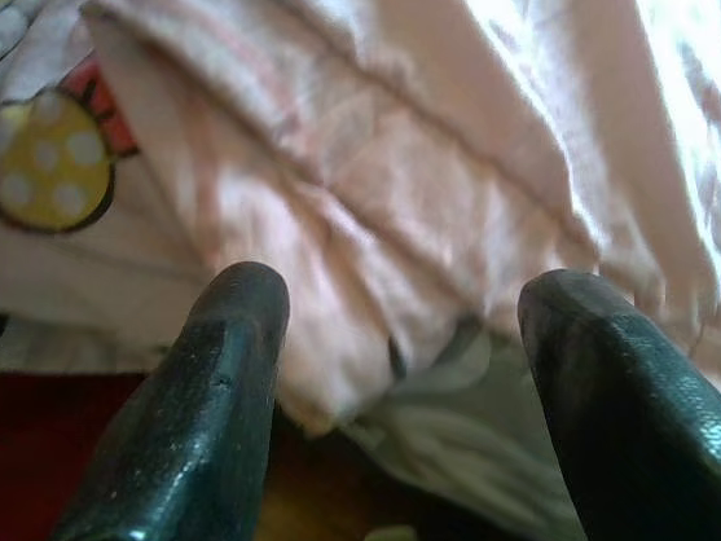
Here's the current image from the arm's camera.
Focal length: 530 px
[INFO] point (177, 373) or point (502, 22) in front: Point (177, 373)
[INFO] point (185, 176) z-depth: 223mm
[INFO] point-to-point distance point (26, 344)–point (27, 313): 44mm
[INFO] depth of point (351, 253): 222mm
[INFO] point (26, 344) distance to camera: 296mm
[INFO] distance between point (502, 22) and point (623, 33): 59mm
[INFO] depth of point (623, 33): 245mm
